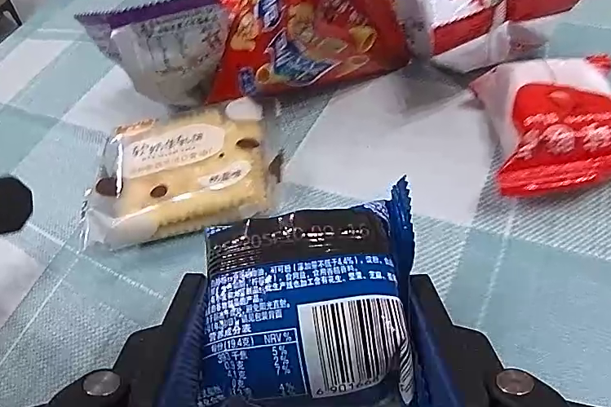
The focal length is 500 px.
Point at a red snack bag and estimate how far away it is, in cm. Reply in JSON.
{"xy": [556, 118], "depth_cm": 15.3}
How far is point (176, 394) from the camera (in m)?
0.078
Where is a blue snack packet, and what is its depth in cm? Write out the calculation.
Position in the image: (307, 320)
Edges: (204, 326), (405, 300)
Size in the image = √((405 - 204)² + (326 - 300)²) = 203 px
Actual size ≈ 4.1 cm
Depth = focal length × actual size / size in the image = 500 × 4.1 / 203 = 10.1 cm
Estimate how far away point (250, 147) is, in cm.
18.8
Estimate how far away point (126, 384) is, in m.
0.073
